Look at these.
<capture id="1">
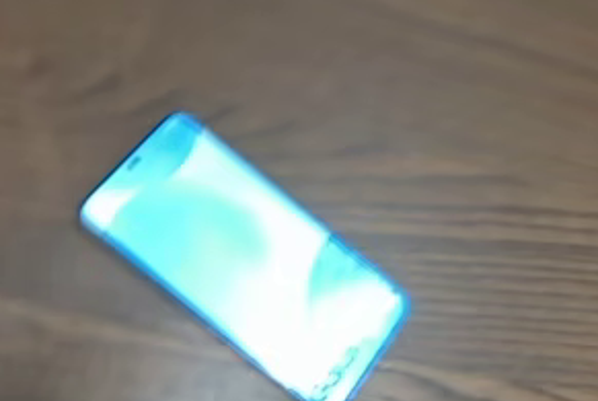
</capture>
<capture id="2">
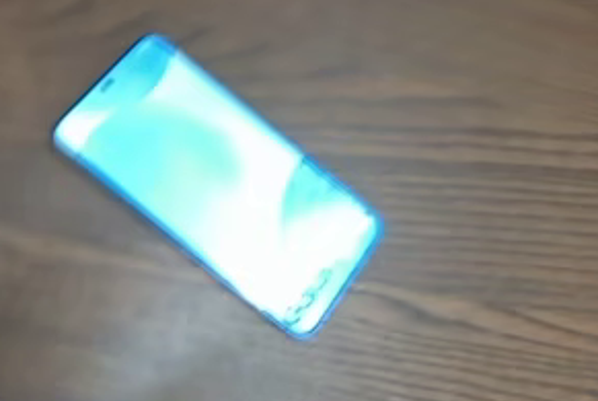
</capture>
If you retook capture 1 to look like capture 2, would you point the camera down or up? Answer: down
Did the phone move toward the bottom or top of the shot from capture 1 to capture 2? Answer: top
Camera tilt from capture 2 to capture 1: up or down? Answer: up
